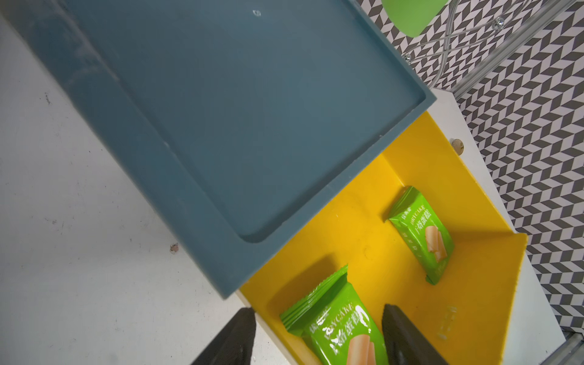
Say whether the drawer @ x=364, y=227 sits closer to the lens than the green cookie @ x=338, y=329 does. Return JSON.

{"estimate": false}

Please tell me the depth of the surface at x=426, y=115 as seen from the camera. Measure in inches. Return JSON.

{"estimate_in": 7.6}

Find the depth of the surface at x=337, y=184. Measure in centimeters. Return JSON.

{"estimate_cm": 10.4}

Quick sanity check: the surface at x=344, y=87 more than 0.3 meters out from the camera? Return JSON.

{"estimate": false}

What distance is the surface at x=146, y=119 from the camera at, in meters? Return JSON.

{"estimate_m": 0.082}

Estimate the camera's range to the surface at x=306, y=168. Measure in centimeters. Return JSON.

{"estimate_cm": 11.0}

